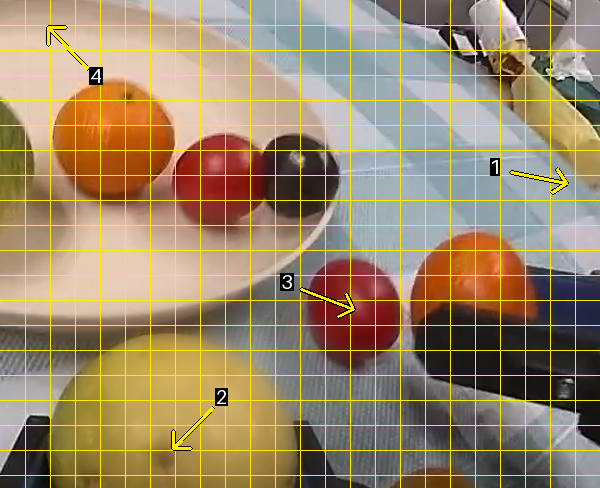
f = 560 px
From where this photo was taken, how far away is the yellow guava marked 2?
84 millimeters
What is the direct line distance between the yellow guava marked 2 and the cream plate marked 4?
228 millimeters
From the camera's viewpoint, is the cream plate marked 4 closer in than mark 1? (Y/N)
Y
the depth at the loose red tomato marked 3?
161 millimeters
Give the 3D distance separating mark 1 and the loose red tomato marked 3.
288 millimeters
